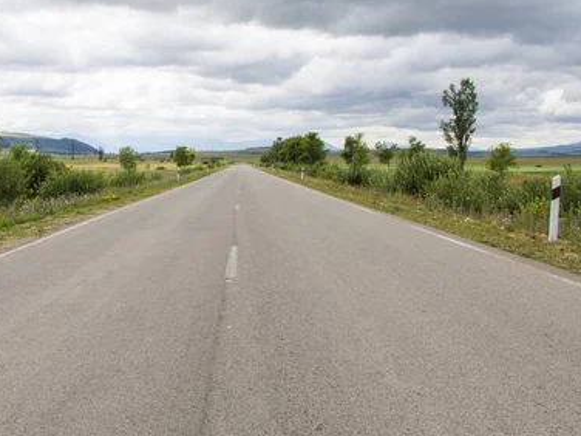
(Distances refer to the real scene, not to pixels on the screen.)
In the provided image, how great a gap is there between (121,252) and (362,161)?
44.6 meters

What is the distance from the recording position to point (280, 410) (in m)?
3.68

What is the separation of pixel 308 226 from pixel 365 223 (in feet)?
5.77

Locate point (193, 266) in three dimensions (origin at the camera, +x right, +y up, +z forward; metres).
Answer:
(-1.52, -0.76, 8.77)

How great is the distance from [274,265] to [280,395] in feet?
16.5

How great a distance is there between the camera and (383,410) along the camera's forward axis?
373 centimetres

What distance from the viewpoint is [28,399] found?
3.74 metres

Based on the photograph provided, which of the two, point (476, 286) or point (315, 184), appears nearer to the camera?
point (476, 286)

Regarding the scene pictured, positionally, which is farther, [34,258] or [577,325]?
[34,258]

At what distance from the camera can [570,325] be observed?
19.2 ft

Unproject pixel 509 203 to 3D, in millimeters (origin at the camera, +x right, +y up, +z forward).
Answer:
(7239, 507, 19781)

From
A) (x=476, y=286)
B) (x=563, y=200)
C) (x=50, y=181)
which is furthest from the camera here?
(x=50, y=181)

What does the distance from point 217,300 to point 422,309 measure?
7.49ft

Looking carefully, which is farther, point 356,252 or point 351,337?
point 356,252

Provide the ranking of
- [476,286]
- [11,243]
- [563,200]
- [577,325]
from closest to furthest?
[577,325], [476,286], [11,243], [563,200]

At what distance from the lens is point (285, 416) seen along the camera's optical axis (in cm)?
360

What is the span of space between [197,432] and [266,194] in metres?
25.0

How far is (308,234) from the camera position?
12.7 meters

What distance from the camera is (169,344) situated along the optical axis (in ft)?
16.3

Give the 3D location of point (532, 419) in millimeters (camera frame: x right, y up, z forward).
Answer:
(1469, -1233, 3687)

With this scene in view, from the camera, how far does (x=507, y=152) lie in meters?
79.9

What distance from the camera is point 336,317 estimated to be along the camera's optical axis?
5926 mm

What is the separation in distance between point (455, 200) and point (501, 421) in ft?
59.7
